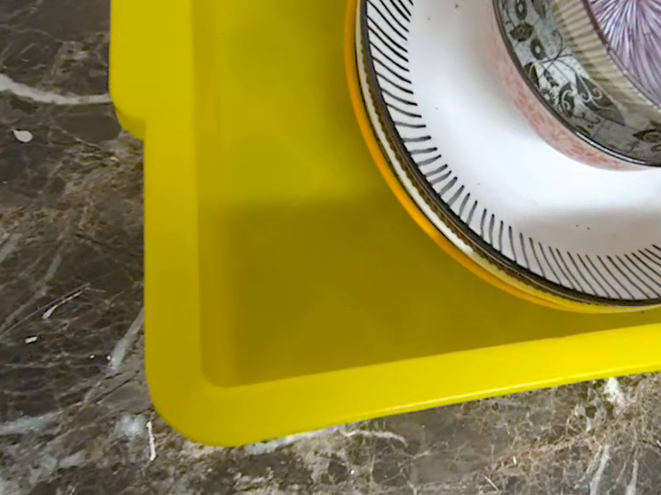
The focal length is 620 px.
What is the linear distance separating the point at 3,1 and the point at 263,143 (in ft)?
0.370

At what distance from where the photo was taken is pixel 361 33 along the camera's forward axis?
0.226m

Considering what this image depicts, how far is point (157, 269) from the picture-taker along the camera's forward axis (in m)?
0.163

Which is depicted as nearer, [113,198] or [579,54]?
[579,54]

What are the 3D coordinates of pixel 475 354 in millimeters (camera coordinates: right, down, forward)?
(40, 27, 166)

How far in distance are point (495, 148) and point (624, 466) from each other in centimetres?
14.6

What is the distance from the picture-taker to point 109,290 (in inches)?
10.20

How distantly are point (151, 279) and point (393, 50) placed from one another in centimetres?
12.8

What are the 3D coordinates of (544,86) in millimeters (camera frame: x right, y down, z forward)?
(68, -47, 184)

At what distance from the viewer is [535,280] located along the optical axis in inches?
8.35

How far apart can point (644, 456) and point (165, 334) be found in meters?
0.218

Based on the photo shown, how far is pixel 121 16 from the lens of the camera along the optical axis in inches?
7.03

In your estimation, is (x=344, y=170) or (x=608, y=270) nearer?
(x=608, y=270)

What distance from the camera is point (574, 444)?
0.262m

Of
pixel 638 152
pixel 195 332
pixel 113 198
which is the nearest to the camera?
pixel 195 332

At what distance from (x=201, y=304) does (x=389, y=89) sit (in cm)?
10.5

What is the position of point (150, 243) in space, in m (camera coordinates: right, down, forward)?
(-0.041, -0.001, 0.165)

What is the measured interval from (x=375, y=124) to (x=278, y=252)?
0.067m

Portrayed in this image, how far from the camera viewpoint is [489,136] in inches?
9.85

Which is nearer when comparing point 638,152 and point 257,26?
point 638,152

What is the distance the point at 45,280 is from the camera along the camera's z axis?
0.258m

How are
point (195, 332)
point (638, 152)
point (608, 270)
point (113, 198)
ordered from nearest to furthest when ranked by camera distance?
point (195, 332) → point (638, 152) → point (608, 270) → point (113, 198)

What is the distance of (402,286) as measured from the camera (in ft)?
0.865
